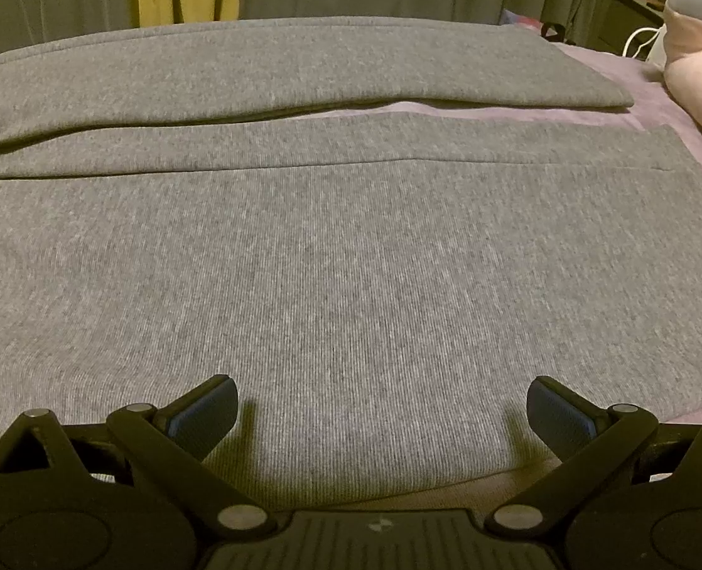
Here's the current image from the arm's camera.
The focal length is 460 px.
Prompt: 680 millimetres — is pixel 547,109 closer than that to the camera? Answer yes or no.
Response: Yes.

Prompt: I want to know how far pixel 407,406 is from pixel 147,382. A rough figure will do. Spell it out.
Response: One hundred six millimetres.

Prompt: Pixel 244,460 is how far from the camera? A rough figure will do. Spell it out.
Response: One hundred sixty millimetres.

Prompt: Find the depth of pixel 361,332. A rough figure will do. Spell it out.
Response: Two hundred one millimetres.

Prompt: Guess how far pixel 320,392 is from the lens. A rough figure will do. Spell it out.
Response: One hundred eighty-one millimetres.

